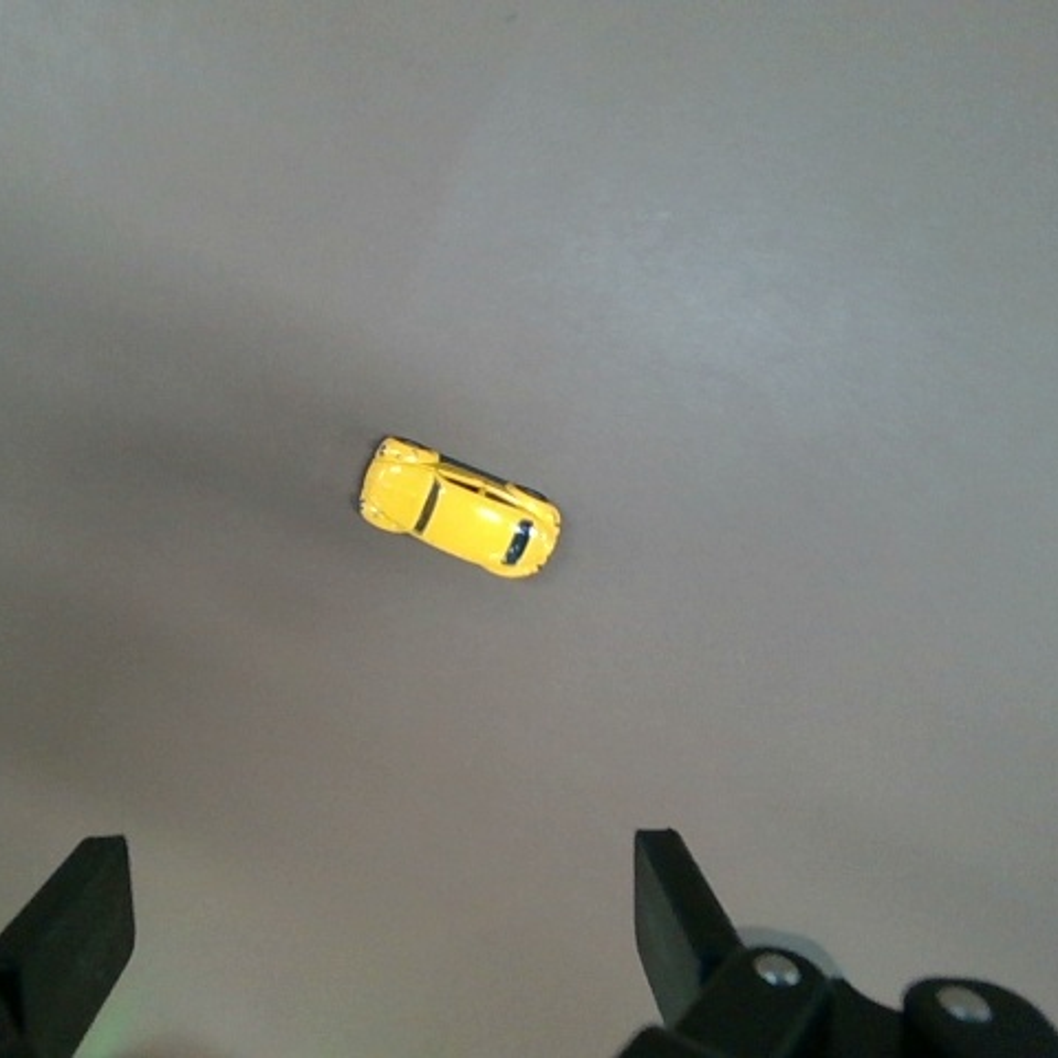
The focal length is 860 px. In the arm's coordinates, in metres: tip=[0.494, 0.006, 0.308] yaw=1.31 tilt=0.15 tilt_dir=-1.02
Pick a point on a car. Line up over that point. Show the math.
Car: pixel (459, 508)
Going straight down, the gripper lands at: (469, 533)
Error right in the picture ≈ -0.005 m
Error up in the picture ≈ 0.013 m
Picture right, in the arm's axes = (cos(yaw), sin(yaw)) = (cos(1.31), sin(1.31)) = (0.258, 0.966)
Picture up, in the arm's axes = (-sin(yaw), cos(yaw)) = (-0.966, 0.258)
Move = error right · picture right + error up · picture up = -0.005 · (0.258, 0.966) + 0.013 · (-0.966, 0.258) = (-0.014, -0.001) m
Target = tip + move = (0.494, 0.006) + (-0.014, -0.001) = (0.480, 0.005) m
Distance to move = √((-0.014)² + (-0.001)²) = 0.014 m
Already lined up (within 0.02 m)? 0.014 < 0.02, so yes
